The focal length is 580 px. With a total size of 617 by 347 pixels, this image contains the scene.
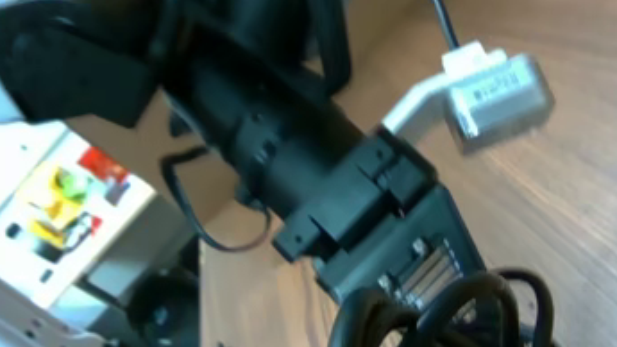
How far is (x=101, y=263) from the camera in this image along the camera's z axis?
2.418 meters

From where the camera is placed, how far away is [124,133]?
97.0 cm

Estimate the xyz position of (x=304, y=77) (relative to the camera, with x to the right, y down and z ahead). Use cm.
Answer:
(-0.1, -4.4, 27.0)

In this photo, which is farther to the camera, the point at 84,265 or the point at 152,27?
the point at 84,265

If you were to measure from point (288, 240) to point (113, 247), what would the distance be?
2.131 metres

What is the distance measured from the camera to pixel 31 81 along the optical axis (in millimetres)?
270

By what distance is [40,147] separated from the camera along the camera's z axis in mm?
2409

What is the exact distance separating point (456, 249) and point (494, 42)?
0.497 meters

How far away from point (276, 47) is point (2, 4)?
11.7cm

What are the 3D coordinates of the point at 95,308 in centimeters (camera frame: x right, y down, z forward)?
(-89.8, 57.4, 250.6)

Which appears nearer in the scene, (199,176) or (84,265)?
(199,176)

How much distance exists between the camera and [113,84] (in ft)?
0.866

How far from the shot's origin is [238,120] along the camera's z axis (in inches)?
10.44

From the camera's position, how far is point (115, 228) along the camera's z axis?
2.182 m

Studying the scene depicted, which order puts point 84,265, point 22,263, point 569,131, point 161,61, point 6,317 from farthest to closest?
point 22,263 → point 84,265 → point 569,131 → point 6,317 → point 161,61

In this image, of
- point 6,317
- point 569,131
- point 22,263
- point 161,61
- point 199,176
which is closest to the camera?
point 161,61

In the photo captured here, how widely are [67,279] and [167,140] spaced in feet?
4.959

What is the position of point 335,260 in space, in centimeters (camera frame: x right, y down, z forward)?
(1.1, 3.6, 23.8)

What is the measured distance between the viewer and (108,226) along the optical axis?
87.53 inches

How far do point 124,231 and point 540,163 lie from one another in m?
1.942

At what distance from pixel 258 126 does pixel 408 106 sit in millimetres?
67

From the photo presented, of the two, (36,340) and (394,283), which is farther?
(36,340)

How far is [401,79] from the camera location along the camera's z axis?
796 mm
